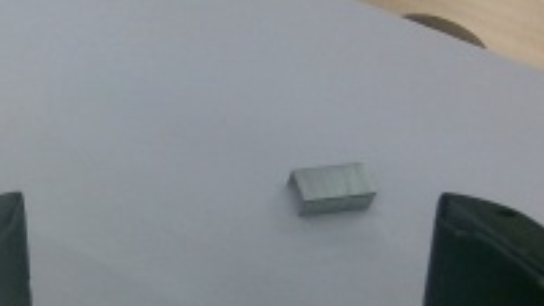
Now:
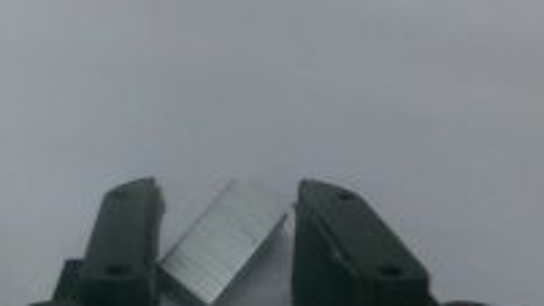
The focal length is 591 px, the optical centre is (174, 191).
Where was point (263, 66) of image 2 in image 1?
[413, 109]
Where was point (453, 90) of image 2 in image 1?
[536, 147]
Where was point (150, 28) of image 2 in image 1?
[342, 73]
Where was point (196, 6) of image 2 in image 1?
[372, 67]
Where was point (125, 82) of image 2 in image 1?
[326, 100]
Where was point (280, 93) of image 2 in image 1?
[423, 126]
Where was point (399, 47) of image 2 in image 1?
[503, 115]
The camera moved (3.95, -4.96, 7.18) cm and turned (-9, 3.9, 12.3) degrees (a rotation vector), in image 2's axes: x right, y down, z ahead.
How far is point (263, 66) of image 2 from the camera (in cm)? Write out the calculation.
Same point in image 1: (413, 109)
Lens distortion: small
With the camera's turn undone = (413, 109) rotated by (9, -3.9, -12.3) degrees = (343, -31)
Parallax in y = -31 - 66 = -97 px
Pixels from centre = -31 - 191 = -222 px
Depth = (focal length · move down - pixels from centre · move ahead) / parallax = (591 · (-4.96) - (-222) · 7.18) / (-97) = (-2931.36 - (-1593.96)) / (-97) = -1337.4 / (-97) = 13.8 cm
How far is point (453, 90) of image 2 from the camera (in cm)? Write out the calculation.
Same point in image 1: (536, 147)
Lens distortion: small
With the camera's turn undone = (536, 147) rotated by (9, -3.9, -12.3) degrees = (467, -17)
Parallax in y = -17 - 90 = -107 px
Pixels from centre = -17 - 191 = -208 px
Depth = (focal length · move down - pixels from centre · move ahead) / parallax = (591 · (-4.96) - (-208) · 7.18) / (-107) = (-2931.36 - (-1493.44)) / (-107) = -1437.92 / (-107) = 13.4 cm
